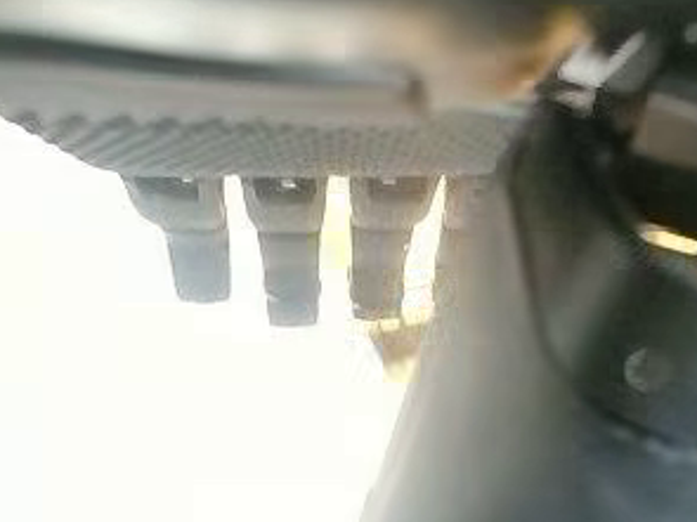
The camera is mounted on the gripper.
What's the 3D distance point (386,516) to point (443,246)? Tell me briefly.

I'd say 8.6 centimeters.

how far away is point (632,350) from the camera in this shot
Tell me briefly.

I'd estimate 5.0 centimeters.

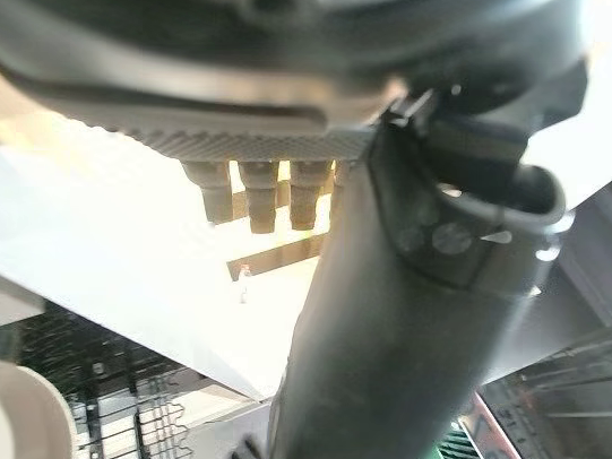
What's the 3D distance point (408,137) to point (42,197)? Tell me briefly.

I'd say 12.9 centimeters.

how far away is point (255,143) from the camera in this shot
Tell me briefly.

I'd estimate 7.3 centimeters.

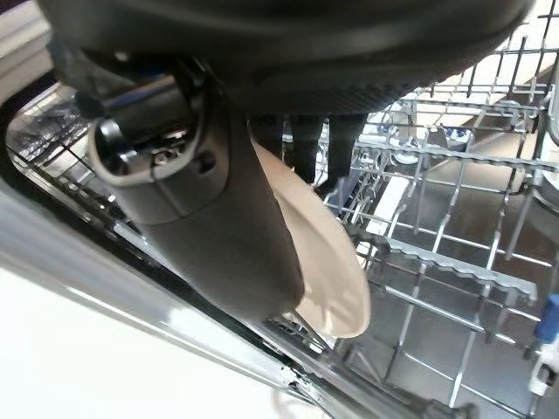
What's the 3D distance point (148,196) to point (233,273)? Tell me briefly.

I'd say 3.3 centimeters.

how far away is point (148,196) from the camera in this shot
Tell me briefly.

I'd estimate 5.5 centimeters.

